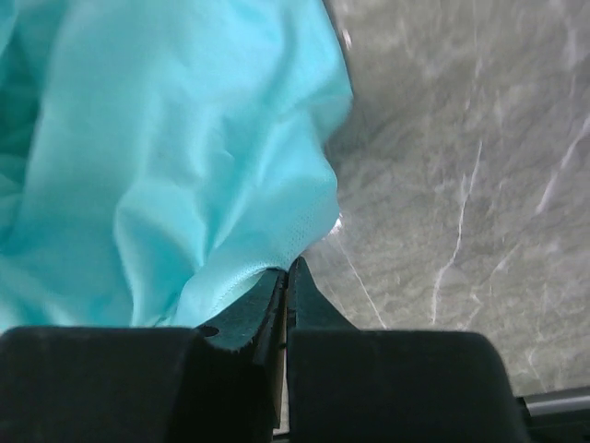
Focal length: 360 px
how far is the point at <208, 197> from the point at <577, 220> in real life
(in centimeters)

Around 22.5 centimeters.

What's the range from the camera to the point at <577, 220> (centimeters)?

It's about 21.9 centimeters away.

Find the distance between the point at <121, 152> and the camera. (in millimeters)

Its depth is about 235 millimeters.

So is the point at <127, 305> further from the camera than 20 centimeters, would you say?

yes

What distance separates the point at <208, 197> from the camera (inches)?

Maybe 8.7 inches.

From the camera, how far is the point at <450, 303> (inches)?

Roughly 10.0 inches from the viewpoint.

